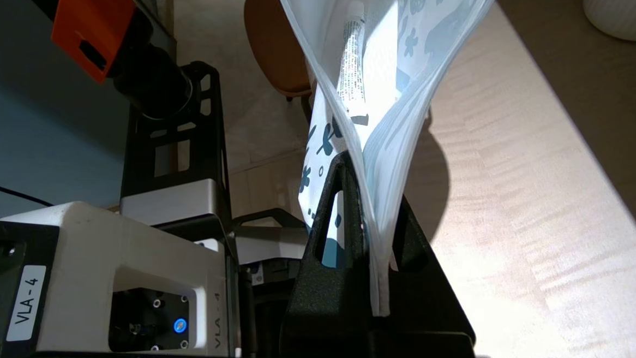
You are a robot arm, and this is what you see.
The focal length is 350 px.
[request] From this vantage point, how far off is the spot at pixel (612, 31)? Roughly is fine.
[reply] 30 centimeters
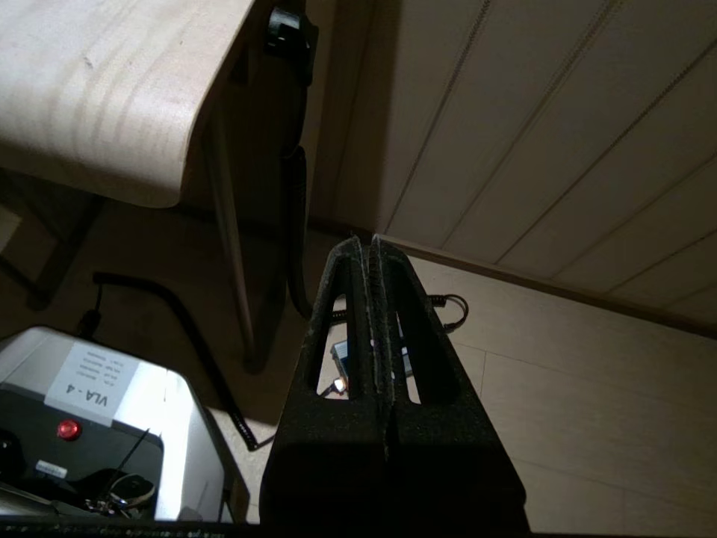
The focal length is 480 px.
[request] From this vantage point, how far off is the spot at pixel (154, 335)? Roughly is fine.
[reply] 101 centimeters
